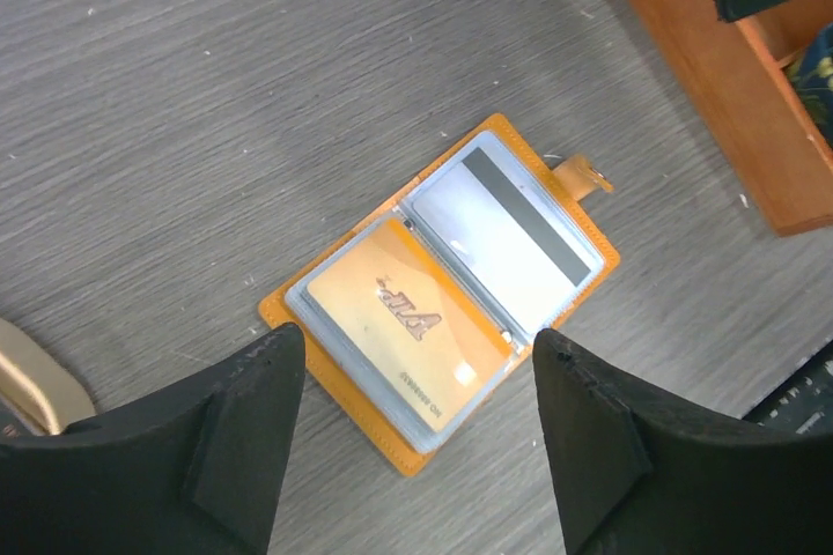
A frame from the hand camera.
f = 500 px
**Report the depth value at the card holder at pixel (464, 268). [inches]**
9.3

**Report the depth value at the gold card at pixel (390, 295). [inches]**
8.8

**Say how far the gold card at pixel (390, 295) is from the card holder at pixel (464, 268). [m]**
0.039

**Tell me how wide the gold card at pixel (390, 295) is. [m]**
0.054

